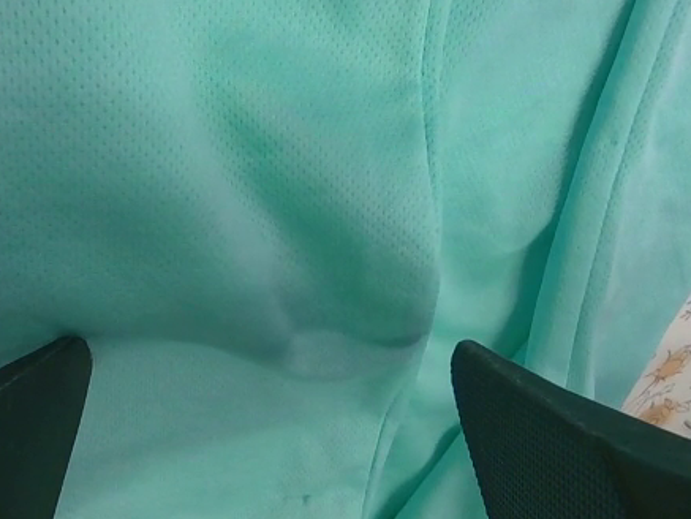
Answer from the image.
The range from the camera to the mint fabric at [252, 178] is 13.6 centimeters.
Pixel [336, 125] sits 13.6 centimeters from the camera.
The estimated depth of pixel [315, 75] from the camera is 13.1 centimeters.
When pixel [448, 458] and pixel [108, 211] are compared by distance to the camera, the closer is pixel [108, 211].
